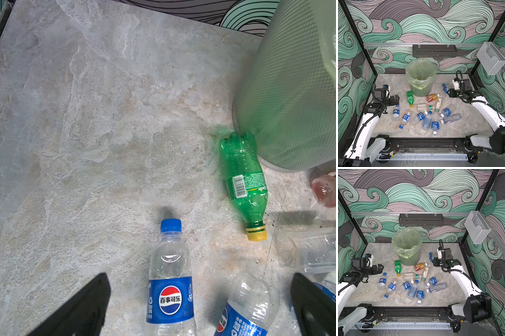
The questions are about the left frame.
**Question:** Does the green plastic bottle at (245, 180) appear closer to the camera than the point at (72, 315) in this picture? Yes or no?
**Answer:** no

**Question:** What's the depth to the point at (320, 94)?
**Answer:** roughly 18.3 cm

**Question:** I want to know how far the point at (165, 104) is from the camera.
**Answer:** roughly 36.5 cm

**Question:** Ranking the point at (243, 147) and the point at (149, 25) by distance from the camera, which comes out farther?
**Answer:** the point at (149, 25)

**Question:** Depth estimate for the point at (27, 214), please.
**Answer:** roughly 29.5 cm

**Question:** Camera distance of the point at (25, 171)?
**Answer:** roughly 31.4 cm

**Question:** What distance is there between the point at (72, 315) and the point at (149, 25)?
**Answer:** roughly 48.5 cm

